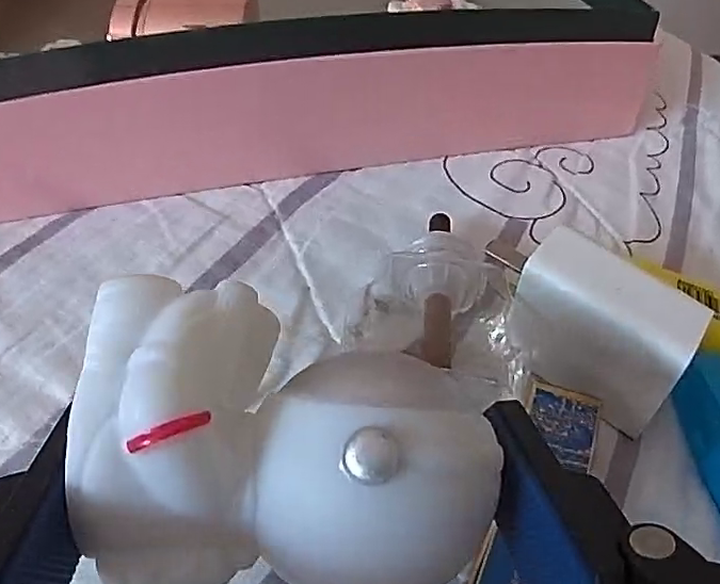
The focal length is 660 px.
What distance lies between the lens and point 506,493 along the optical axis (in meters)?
0.10

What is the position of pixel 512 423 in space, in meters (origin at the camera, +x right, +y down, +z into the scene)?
(0.026, 0.023, 0.109)

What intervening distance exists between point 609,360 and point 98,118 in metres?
0.16

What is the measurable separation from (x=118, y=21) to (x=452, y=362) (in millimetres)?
168

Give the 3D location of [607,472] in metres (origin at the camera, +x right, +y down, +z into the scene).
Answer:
(0.065, 0.048, 0.159)

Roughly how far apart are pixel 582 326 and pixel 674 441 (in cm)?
4.8

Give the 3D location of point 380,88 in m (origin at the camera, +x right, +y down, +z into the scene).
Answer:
(0.008, -0.069, 0.216)

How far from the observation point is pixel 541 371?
0.558 feet

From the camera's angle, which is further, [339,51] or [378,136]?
[378,136]

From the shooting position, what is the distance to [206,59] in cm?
18.8

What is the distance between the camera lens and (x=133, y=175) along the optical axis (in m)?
0.21

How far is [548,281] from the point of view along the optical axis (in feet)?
0.52

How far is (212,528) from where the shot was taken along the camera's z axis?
9.2cm

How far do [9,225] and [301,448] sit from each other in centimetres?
16.1

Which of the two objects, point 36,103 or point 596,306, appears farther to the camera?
point 36,103

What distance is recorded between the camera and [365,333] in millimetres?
181

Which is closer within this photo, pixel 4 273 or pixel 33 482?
pixel 33 482

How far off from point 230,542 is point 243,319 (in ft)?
0.12

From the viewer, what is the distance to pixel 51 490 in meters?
0.09

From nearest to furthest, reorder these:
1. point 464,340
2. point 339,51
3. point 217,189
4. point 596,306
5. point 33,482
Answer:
point 33,482, point 596,306, point 464,340, point 339,51, point 217,189

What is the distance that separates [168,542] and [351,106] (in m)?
0.16

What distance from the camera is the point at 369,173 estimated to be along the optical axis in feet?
0.77

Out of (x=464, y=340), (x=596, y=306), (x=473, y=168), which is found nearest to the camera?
(x=596, y=306)
